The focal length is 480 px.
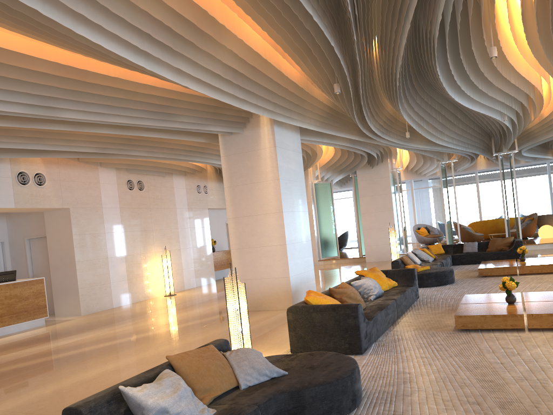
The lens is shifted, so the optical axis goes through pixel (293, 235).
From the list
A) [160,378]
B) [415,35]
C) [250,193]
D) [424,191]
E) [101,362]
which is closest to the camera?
[160,378]

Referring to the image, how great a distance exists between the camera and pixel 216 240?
17.9 m

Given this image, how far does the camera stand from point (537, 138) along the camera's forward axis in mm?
15170

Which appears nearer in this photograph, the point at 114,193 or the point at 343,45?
the point at 343,45

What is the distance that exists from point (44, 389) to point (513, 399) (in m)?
4.85

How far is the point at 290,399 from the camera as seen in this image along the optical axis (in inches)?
139

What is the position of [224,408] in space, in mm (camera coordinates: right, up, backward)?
(-471, -1200, -3311)

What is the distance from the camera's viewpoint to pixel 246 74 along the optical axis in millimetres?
6792

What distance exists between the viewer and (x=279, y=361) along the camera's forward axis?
4.41 meters

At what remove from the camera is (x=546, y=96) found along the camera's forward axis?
486 inches

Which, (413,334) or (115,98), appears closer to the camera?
(413,334)

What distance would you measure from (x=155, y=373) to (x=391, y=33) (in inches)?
193

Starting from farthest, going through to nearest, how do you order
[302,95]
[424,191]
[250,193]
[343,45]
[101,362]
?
[424,191]
[250,193]
[302,95]
[101,362]
[343,45]

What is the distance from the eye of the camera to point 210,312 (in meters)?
9.94

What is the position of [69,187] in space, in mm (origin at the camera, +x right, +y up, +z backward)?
(-5368, 1136, -11491)

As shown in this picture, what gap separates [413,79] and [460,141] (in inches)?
286

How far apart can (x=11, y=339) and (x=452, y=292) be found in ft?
27.8

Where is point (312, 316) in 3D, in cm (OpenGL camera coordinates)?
(23, -95, -559)

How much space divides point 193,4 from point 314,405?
4.28 meters

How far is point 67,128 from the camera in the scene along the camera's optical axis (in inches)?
306

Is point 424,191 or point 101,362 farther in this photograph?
point 424,191

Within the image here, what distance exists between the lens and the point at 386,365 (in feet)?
16.2

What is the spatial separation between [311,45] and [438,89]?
13.1 ft
